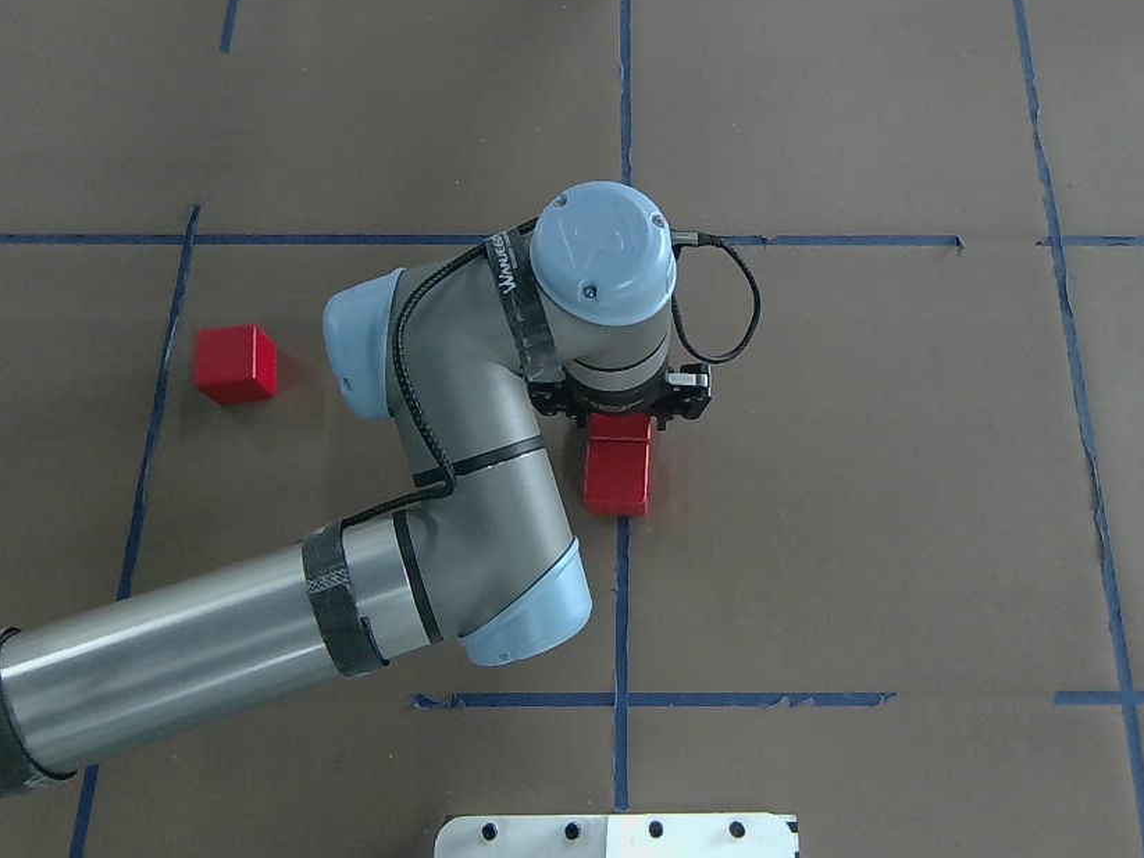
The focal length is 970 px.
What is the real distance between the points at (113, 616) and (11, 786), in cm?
8.8
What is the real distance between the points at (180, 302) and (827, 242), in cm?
58.8
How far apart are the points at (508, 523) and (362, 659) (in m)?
0.102
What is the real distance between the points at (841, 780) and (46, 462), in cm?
70.0
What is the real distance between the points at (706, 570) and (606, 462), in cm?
12.4
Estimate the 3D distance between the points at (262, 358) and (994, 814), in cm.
68.2
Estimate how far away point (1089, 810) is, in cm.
73.2
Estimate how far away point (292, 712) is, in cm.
74.9
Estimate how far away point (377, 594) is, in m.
0.499
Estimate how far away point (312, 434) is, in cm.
82.9
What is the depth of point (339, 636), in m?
0.494
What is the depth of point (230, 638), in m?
0.483
